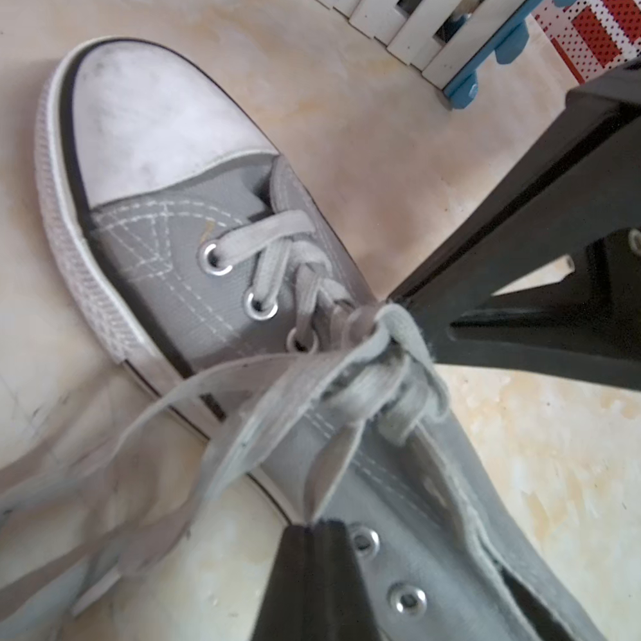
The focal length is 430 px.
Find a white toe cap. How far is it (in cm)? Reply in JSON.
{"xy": [159, 125], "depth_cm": 12.2}
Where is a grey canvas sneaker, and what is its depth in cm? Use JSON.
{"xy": [224, 297], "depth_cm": 11.5}
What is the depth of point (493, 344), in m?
0.127
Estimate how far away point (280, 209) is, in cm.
13.4
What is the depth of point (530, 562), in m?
0.116
